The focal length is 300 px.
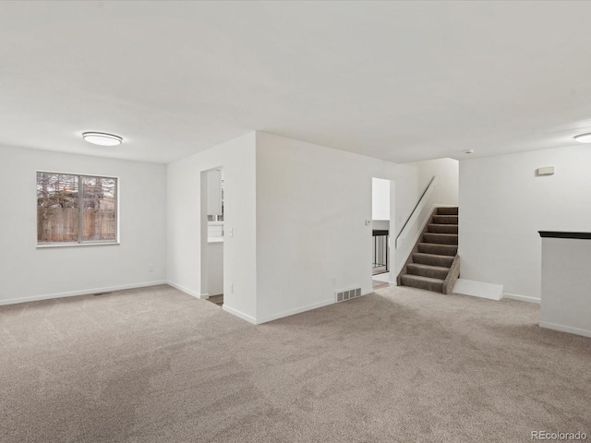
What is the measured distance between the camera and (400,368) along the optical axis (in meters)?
2.65

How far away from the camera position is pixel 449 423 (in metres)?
1.94

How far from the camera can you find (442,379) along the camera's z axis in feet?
8.07

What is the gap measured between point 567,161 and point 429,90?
355 cm

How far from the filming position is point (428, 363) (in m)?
2.75

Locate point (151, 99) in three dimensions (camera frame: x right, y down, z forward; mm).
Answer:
(-1318, -1123, 2781)

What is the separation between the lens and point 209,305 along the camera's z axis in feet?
15.2

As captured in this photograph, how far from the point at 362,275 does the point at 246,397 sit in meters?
3.44

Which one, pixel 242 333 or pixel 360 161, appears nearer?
pixel 242 333

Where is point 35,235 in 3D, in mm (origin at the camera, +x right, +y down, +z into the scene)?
(-4132, 228, 4816)

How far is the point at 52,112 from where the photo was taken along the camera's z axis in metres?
3.13

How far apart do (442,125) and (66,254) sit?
6.03 m

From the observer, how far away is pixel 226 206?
170 inches

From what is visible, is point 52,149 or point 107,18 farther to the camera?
point 52,149

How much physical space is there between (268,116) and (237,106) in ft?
1.32

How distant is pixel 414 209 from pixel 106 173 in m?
6.18

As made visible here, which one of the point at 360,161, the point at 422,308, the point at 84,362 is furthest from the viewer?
the point at 360,161

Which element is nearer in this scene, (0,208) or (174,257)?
(0,208)

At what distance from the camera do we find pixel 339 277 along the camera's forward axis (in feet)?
15.9

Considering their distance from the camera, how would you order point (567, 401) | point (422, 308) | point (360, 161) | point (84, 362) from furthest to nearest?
1. point (360, 161)
2. point (422, 308)
3. point (84, 362)
4. point (567, 401)

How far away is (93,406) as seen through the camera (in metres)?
2.13

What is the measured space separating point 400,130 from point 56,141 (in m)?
4.76

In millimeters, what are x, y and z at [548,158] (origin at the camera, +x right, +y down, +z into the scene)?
(3953, -990, 4742)
